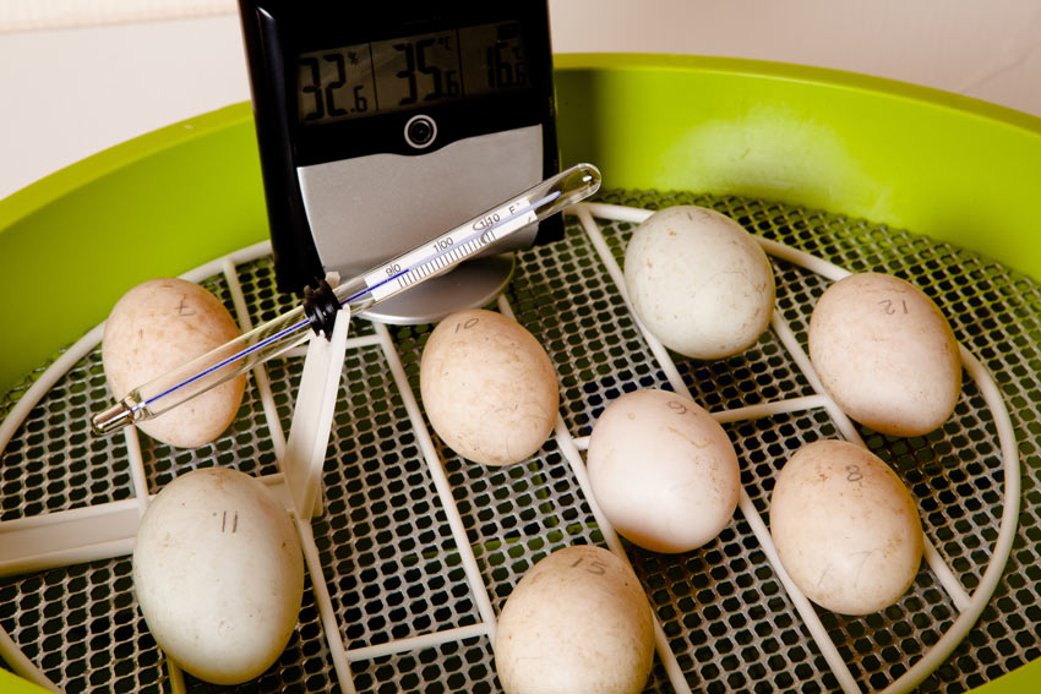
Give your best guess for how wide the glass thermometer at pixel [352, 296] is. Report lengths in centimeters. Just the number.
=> 1.0
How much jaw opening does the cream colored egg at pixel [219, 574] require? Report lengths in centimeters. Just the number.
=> 4.8
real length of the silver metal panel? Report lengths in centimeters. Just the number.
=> 8.0
